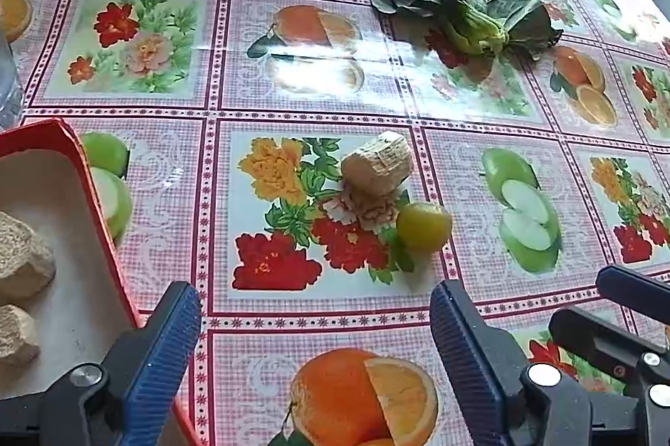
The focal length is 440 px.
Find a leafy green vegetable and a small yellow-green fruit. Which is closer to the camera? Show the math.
Leafy green vegetable: pixel (468, 13), depth ~ 31.1 cm
Small yellow-green fruit: pixel (422, 226), depth ~ 20.3 cm
Comparison: 20.3 < 31.1
Closer: small yellow-green fruit
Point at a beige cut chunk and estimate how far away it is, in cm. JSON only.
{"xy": [378, 163], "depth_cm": 21.6}
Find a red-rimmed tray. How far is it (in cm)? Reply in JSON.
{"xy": [73, 155], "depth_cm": 18.8}
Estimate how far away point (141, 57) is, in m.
0.265
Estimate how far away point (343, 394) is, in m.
0.169
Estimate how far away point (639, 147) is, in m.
0.311
